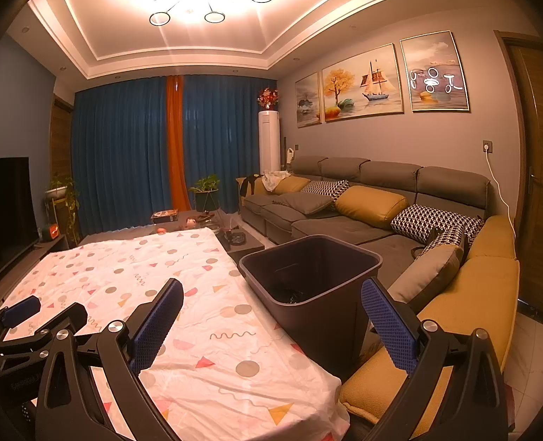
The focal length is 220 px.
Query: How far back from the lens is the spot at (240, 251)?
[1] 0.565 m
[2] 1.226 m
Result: [2]
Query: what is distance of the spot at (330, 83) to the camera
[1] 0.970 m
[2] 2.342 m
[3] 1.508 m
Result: [2]
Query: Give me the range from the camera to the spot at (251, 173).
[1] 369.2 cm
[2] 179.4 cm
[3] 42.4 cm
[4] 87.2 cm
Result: [1]
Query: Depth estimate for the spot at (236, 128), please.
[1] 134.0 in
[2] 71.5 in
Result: [1]
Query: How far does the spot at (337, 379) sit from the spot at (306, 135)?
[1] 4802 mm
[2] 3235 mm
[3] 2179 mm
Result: [2]
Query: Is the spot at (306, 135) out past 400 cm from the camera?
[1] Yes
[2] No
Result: [2]
